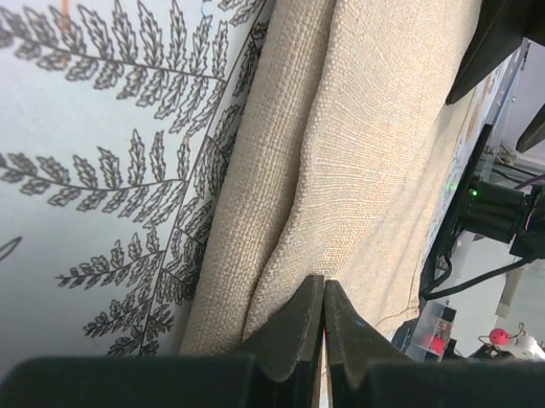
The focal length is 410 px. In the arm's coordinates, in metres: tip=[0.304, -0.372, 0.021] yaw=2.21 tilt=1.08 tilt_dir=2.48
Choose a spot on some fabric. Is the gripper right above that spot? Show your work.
Fabric: at (348, 133)
Going straight down, the gripper lands at: (312, 283)
Error right in the image ≈ 0.015 m
Error up in the image ≈ 0.054 m
Image right, in the arm's axes = (cos(yaw), sin(yaw)) = (cos(2.21), sin(2.21)) = (-0.597, 0.803)
Image up, in the arm's axes = (-sin(yaw), cos(yaw)) = (-0.803, -0.597)
Move = error right * image right + error up * image up = 0.015 * (-0.597, 0.803) + 0.054 * (-0.803, -0.597) = (-0.052, -0.020) m
Goal = tip + move = (0.304, -0.372) + (-0.052, -0.020) = (0.252, -0.392) m
Length of the move = sqrt((-0.052)^2 + (-0.020)^2) = 0.056 m
Lined up (within 0.02 m)? 0.056 >= 0.02, so no
